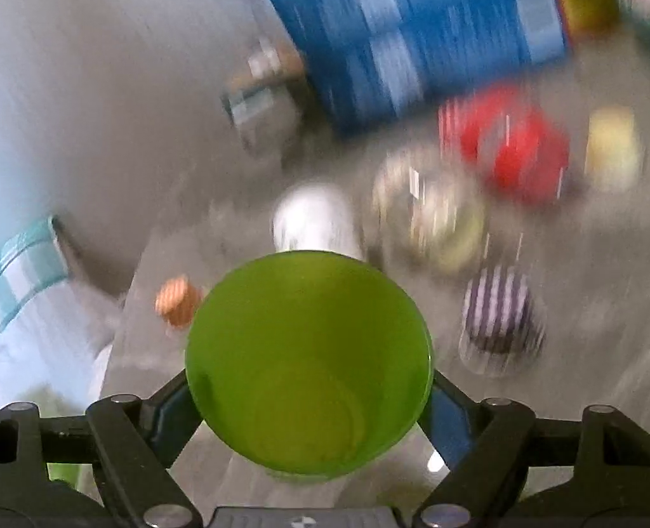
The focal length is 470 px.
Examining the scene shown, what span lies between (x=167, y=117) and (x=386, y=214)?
557mm

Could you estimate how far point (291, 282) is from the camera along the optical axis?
0.11m

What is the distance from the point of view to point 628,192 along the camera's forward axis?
0.928ft

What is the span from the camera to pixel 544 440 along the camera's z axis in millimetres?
84

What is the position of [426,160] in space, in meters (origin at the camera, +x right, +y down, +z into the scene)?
(0.067, -0.069, 0.305)

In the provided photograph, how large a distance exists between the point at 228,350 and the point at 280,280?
0.02 metres

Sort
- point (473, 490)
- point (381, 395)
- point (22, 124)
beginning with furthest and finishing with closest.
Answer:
point (22, 124) > point (381, 395) > point (473, 490)

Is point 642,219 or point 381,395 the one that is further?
point 642,219

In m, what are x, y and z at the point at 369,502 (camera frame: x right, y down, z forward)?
(0.023, 0.120, 0.216)

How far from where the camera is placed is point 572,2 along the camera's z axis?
0.45m

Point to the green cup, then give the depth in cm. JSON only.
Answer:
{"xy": [308, 367], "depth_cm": 11.0}

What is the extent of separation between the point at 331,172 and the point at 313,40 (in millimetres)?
144

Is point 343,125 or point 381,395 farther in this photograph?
point 343,125

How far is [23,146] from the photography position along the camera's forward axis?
2.361ft

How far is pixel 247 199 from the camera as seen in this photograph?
1.773 ft

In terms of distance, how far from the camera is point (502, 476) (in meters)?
0.07

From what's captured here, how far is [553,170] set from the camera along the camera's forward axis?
30.4cm

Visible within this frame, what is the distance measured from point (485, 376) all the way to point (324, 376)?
0.529ft
